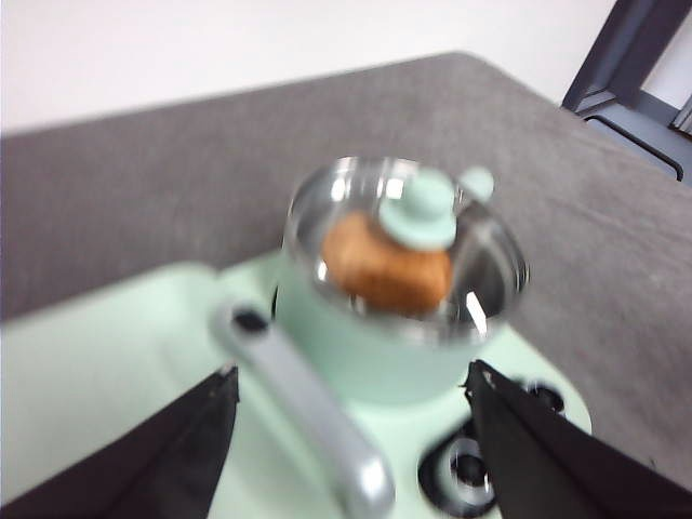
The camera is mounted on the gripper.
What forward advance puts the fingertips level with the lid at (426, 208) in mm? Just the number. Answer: 171
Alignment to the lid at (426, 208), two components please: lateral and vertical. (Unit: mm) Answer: 41 right, then 0 up
